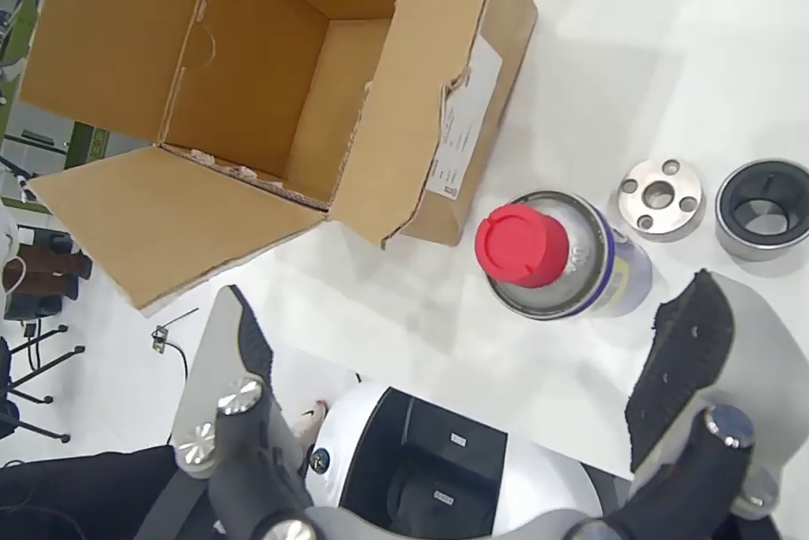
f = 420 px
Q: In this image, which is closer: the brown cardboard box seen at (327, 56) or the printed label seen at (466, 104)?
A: The printed label, I think.
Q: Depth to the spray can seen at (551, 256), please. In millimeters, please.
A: About 166 millimeters from the camera.
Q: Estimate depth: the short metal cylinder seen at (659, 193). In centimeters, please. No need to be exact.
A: Roughly 31 centimeters from the viewpoint.
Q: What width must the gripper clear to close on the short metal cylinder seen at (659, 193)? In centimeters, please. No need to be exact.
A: Around 6 centimeters, I'd say.
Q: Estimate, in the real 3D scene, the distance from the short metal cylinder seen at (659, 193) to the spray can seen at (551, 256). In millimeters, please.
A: I get 191 millimeters.
